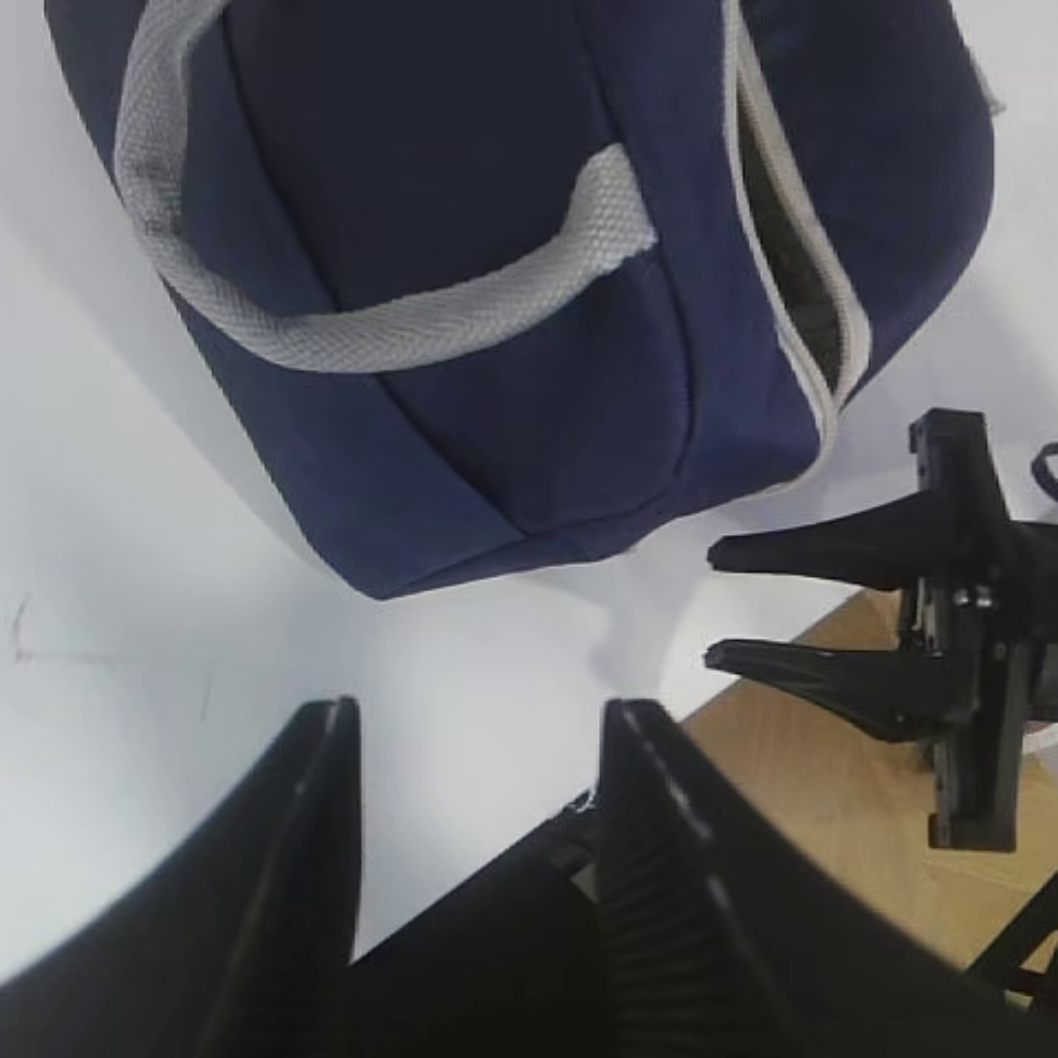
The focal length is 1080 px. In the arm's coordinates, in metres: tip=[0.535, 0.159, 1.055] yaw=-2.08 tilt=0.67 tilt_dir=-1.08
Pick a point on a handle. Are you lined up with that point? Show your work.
Handle: pixel (455, 320)
Where the gripper would land, going straight down: (159, 718)
Offset right in the image ≈ 0.032 m
Offset up in the image ≈ 0.087 m
Image right, in the arm's axes = (cos(yaw), sin(yaw)) = (cos(-2.08), sin(-2.08)) = (-0.487, -0.873)
Image up, in the arm's axes = (-sin(yaw), cos(yaw)) = (0.873, -0.487)
Move = offset right × image right + offset up × image up = 0.032 × (-0.487, -0.873) + 0.087 × (0.873, -0.487) = (0.060, -0.070) m
New position = tip + move = (0.535, 0.159) + (0.060, -0.070) = (0.595, 0.089) m
Distance to move = √(0.060² + (-0.070)²) = 0.092 m
Lined up (within 0.02 m)? 0.092 ≥ 0.02, so no
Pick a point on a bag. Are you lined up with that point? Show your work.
Bag: pixel (538, 281)
Where the gripper would land, going straight down: (159, 718)
Offset right in the image ≈ 0.042 m
Offset up in the image ≈ 0.090 m
Image right, in the arm's axes = (cos(yaw), sin(yaw)) = (cos(-2.08), sin(-2.08)) = (-0.487, -0.873)
Image up, in the arm's axes = (-sin(yaw), cos(yaw)) = (0.873, -0.487)
Move = offset right × image right + offset up × image up = 0.042 × (-0.487, -0.873) + 0.090 × (0.873, -0.487) = (0.058, -0.080) m
New position = tip + move = (0.535, 0.159) + (0.058, -0.080) = (0.593, 0.079) m
Distance to move = √(0.058² + (-0.080)²) = 0.099 m
Lined up (within 0.02 m)? 0.099 ≥ 0.02, so no
